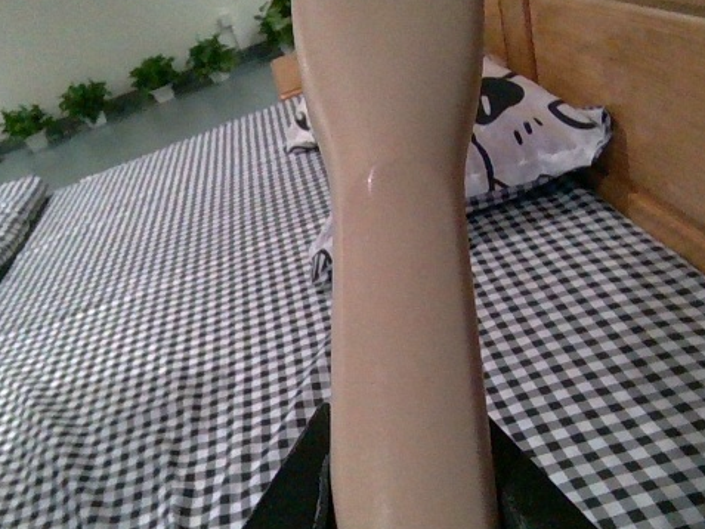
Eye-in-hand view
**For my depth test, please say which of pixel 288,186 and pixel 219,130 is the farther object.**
Pixel 219,130

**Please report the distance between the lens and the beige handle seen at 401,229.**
0.097 metres

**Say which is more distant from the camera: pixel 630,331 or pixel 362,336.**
Pixel 630,331

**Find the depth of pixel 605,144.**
0.707 metres

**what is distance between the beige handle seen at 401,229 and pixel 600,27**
0.667 metres

